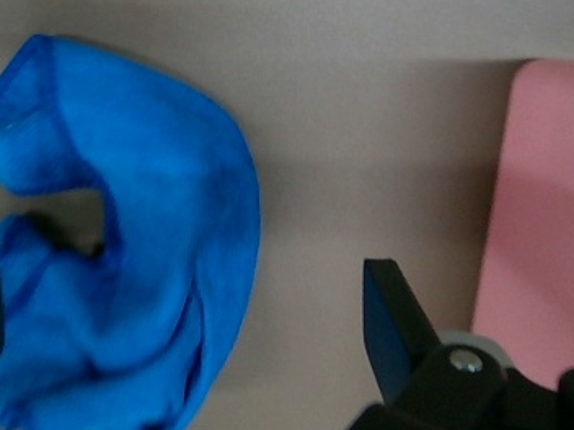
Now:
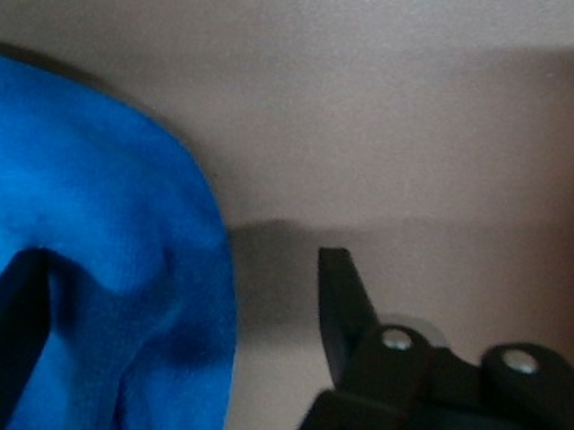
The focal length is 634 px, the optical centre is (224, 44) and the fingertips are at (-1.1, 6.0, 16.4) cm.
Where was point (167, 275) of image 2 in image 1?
[222, 188]
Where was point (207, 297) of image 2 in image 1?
[244, 209]
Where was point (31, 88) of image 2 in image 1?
[144, 76]
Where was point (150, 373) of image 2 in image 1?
[209, 252]
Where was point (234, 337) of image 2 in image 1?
[258, 235]
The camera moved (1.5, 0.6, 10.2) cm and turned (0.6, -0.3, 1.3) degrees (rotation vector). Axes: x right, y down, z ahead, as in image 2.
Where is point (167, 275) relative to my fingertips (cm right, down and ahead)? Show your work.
Same point in image 1: (222, 188)
Lens distortion: small
With the camera's turn undone = (222, 188) rotated by (-0.6, 0.3, -1.3) degrees = (229, 195)
Shift in y = 195 - 275 = -80 px
Pixels from centre = 195 - 44 = 151 px
Depth = (focal length · move down - pixels from centre · move ahead) / shift = (634 · 0.6 - 151 · 10.2) / (-80) = (380.4 - 1540.2) / (-80) = -1159.8 / (-80) = 14.5 cm
Right of the camera = (x - centre x) · depth / focal length = (167 - 224) · 14.5 / 634 = -1.3 cm
Down from the camera = (y - centre y) · depth / focal length = (275 - 44) · 14.5 / 634 = 5.3 cm
From the fingertips = (right, down, depth) - fingertips = (-1.3, 5.3, 14.5) - (-1.1, 6.0, 16.4) = (-0.2, -0.7, -1.9) cm
Would closing now pinch that exact spot? yes
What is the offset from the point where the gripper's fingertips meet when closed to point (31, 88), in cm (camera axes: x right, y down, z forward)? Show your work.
Same point in image 1: (144, 76)
Lens distortion: small
With the camera's turn undone = (144, 76) rotated by (-0.6, 0.3, -1.3) degrees = (148, 84)
Shift in x = 148 - 31 = 117 px
Pixels from centre = 148 - 224 = -76 px
Depth = (focal length · move right - pixels from centre · move ahead) / shift = (634 · 1.5 - (-76) · 10.2) / 117 = (951 - (-775.2)) / 117 = 1726.2 / 117 = 14.8 cm
Right of the camera = (x - centre x) · depth / focal length = (31 - 224) · 14.8 / 634 = -4.5 cm
Down from the camera = (y - centre y) · depth / focal length = (88 - 44) · 14.8 / 634 = 1.0 cm
From the fingertips = (right, down, depth) - fingertips = (-4.5, 1.0, 14.8) - (-1.1, 6.0, 16.4) = (-3.4, -5.0, -1.6) cm
Would closing now pinch that exact spot? no
